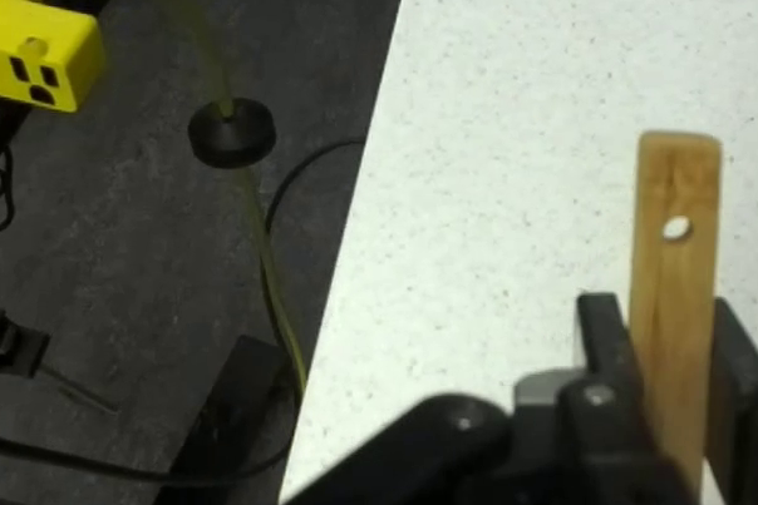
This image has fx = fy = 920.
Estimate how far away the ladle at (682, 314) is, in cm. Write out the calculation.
Physical size ≈ 1.3 cm
Edge pixels: (628, 312), (713, 316)
Apparent size = √((713 − 628)² + (316 − 312)²) = 85 px
Depth = focal length × physical size / apparent size = 920 × 1.3 / 85 = 14.1 cm
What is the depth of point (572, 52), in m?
0.412
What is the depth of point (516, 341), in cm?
35.9
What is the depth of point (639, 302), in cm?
14.7
